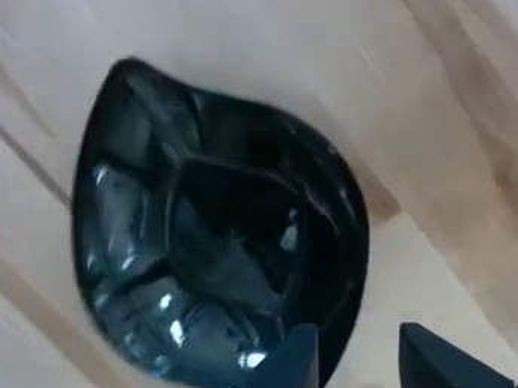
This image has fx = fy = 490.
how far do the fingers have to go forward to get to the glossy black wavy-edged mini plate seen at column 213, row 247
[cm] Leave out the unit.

5.1

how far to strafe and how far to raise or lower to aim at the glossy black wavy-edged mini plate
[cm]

left 4.5, then up 0.7

